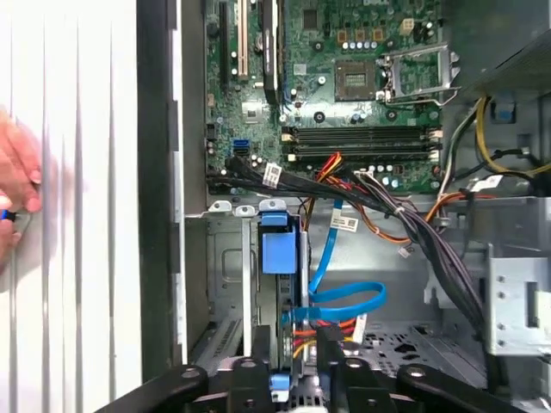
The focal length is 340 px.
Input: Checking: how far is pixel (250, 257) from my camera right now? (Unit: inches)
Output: around 9.0 in
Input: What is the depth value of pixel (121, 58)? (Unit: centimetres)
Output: around 39.2 cm
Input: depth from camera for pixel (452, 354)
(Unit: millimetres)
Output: around 306 mm
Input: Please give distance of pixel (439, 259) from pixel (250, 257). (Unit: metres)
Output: around 0.144 m
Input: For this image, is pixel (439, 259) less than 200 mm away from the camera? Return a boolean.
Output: false
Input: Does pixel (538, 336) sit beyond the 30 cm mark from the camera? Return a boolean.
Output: false
